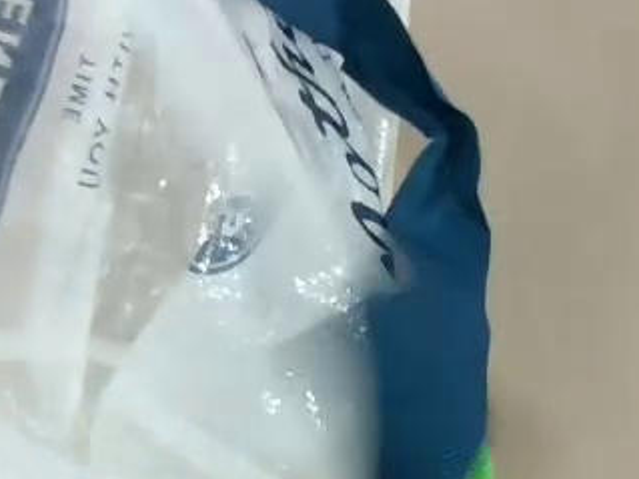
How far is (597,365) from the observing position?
335 millimetres

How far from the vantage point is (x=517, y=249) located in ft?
1.14

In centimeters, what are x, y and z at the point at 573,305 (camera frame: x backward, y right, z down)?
(-34.0, 12.5, 3.1)

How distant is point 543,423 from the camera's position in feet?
1.10

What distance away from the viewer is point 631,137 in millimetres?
346

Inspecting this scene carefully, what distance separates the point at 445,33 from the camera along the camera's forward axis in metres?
0.36

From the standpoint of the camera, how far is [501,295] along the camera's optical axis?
1.132 feet

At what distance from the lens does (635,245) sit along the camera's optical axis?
33.9 centimetres

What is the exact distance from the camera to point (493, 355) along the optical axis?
0.34 meters

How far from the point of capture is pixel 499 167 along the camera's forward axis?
0.35 metres
